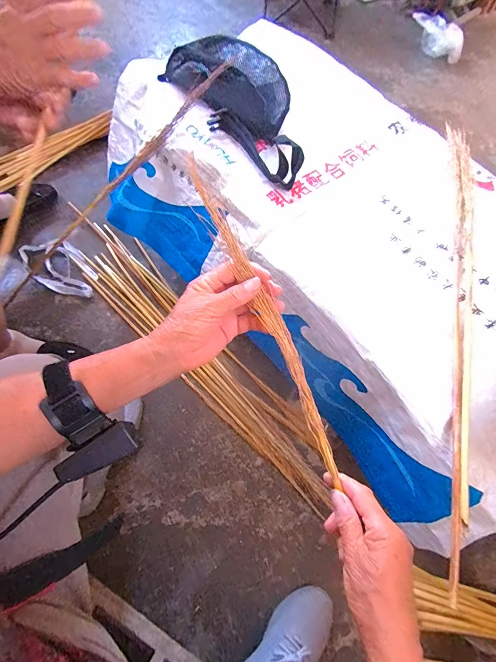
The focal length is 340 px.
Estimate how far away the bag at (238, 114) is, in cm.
65.7
